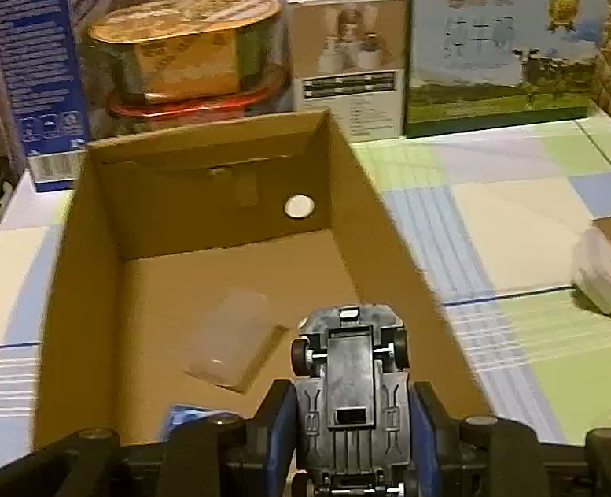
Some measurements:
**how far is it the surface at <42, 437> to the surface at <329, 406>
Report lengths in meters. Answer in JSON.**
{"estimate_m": 0.183}

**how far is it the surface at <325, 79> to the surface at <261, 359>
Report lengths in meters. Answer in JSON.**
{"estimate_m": 0.346}

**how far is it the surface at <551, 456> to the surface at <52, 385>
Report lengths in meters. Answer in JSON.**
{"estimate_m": 0.270}

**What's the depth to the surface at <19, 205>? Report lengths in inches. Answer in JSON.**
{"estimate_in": 25.0}

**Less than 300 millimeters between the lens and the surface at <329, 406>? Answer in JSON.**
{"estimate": true}

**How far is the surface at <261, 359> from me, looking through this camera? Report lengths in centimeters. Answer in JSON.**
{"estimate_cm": 43.9}

